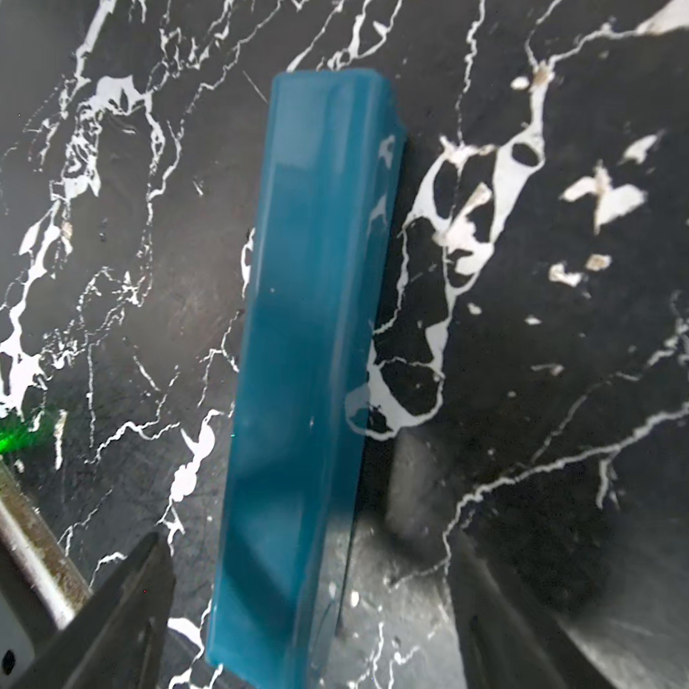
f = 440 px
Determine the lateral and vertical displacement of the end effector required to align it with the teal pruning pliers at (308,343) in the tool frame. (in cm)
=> Left 0.2 centimeters, up 3.8 centimeters.
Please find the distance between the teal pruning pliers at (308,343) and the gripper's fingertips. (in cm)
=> About 4.2 centimeters.
